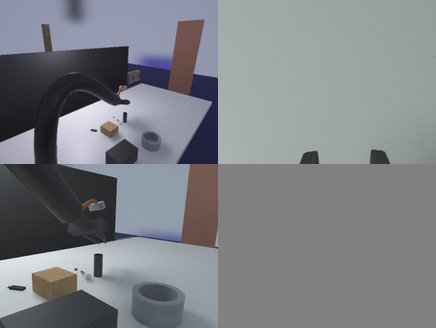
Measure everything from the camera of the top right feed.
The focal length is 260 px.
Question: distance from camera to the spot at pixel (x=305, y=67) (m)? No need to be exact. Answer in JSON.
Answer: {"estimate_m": 0.21}

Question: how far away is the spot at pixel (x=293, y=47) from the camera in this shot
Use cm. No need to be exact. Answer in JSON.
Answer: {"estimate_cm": 21}

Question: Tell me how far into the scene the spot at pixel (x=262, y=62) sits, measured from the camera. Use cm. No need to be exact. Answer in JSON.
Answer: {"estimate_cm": 21}

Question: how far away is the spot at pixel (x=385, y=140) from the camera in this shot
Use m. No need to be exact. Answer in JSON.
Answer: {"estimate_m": 0.20}

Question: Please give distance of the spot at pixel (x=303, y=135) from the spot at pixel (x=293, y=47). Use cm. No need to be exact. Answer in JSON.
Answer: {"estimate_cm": 7}

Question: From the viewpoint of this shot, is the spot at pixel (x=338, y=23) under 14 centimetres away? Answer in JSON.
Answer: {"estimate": false}

